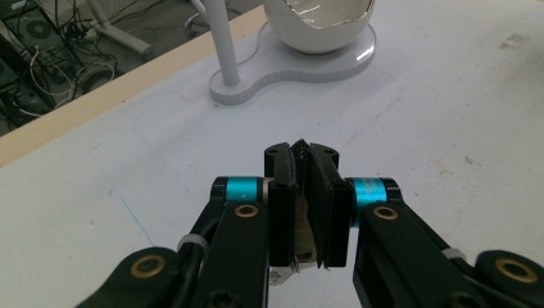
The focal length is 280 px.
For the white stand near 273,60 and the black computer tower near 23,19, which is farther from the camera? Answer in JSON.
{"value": "black computer tower"}
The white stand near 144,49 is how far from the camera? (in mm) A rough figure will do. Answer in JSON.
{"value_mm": 1399}
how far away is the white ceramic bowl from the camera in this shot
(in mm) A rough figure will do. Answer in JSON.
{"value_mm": 311}
